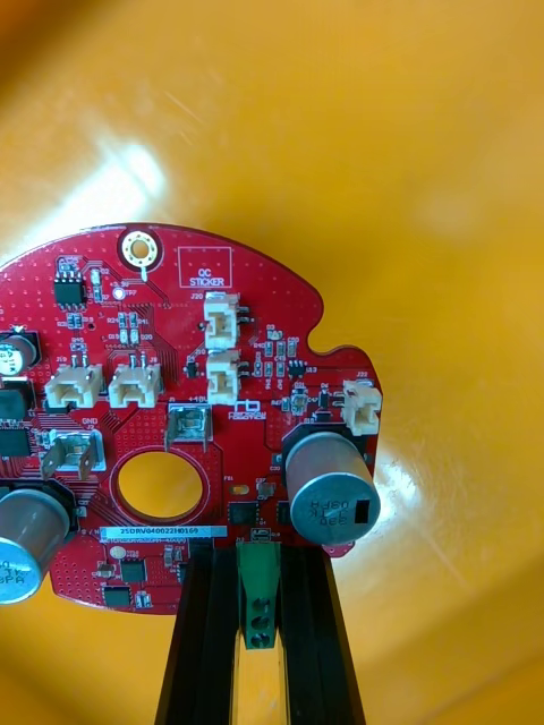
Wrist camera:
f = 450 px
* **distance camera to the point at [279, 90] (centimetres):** 11.1
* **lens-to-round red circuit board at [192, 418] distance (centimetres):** 9.2
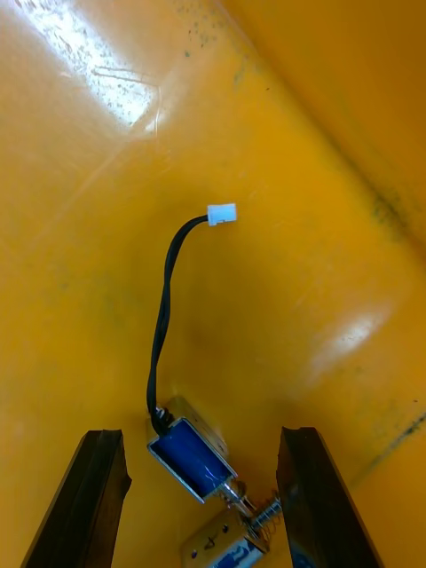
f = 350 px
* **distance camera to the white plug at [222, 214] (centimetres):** 10.8
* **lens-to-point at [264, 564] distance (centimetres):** 14.3
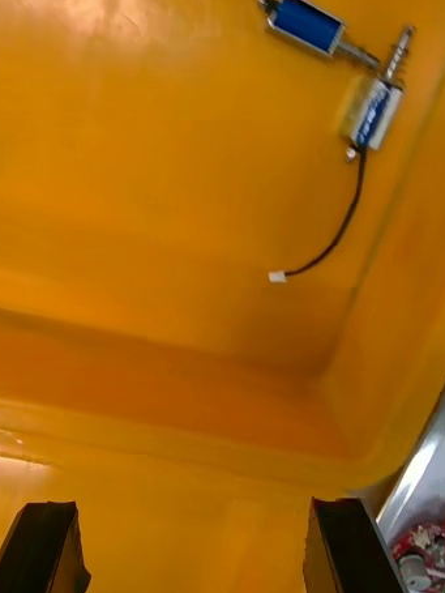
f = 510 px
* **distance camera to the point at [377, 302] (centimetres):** 25.3
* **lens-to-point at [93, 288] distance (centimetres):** 25.7
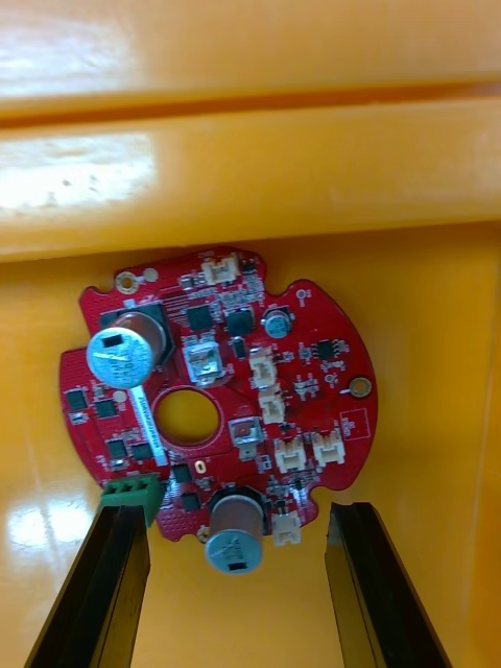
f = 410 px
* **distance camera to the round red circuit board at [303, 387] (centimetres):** 11.5
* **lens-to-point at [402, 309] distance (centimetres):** 12.3
